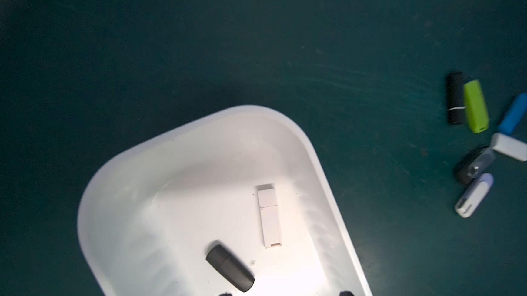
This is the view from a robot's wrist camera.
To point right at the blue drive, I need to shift 0.291 m to the right and 0.049 m up.
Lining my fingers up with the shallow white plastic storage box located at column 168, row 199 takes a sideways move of 0.111 m to the left.
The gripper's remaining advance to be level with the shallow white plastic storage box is 0.096 m.
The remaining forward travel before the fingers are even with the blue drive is 0.201 m.
